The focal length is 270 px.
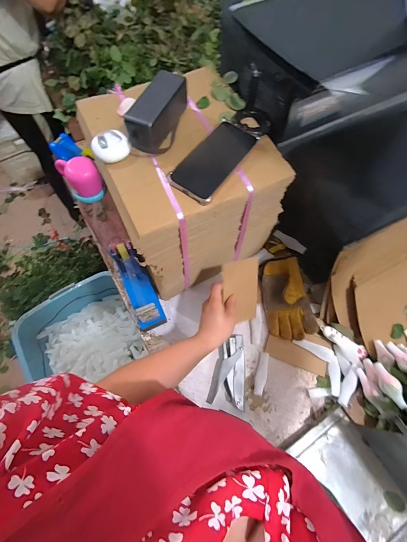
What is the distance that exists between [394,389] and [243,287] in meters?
0.344

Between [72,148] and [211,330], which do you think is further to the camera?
[72,148]

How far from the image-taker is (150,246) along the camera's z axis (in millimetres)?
425

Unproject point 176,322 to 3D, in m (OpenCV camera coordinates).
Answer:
(-0.065, 0.123, 0.629)

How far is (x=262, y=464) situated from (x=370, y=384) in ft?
1.350

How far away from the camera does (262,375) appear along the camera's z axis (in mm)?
573

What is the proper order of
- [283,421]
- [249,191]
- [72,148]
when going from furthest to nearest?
1. [72,148]
2. [283,421]
3. [249,191]

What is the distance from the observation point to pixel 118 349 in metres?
1.120

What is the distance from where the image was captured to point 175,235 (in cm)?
42.9

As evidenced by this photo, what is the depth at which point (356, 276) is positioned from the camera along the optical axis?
553 millimetres

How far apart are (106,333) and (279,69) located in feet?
3.681

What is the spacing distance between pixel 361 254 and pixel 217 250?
289 mm

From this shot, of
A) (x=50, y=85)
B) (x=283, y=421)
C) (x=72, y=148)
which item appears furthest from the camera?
(x=50, y=85)

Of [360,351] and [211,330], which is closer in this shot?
[211,330]

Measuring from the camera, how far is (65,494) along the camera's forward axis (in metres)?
0.173

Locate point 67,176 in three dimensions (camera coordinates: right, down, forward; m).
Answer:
(-0.236, -0.164, 0.461)

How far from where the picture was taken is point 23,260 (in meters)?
1.682

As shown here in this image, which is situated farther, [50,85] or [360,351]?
[50,85]

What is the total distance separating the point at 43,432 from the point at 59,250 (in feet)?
5.431

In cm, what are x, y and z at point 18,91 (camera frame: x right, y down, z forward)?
(-70.8, -68.9, 102.0)

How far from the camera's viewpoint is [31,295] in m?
1.420

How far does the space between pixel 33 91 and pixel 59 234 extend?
905 millimetres

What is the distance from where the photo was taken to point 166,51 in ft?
3.077
